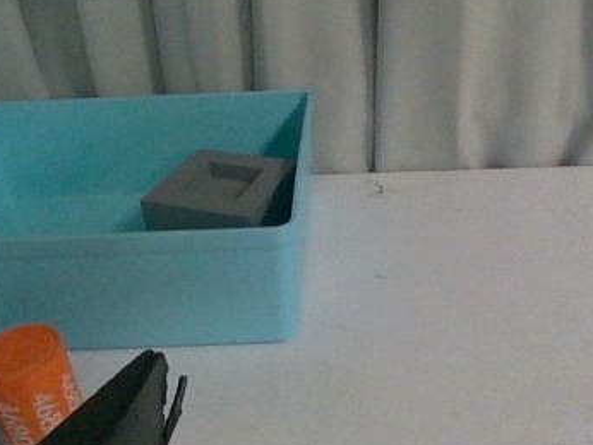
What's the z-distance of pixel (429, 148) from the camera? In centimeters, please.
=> Looks like 67.6 cm.
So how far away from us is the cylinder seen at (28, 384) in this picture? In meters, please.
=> Approximately 0.371 m.
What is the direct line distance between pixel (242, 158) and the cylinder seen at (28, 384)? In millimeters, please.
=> About 249 mm, straight-line.
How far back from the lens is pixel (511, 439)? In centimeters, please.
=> That's 40.4 cm.
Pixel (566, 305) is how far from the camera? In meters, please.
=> 0.503 m from the camera.
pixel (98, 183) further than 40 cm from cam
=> Yes
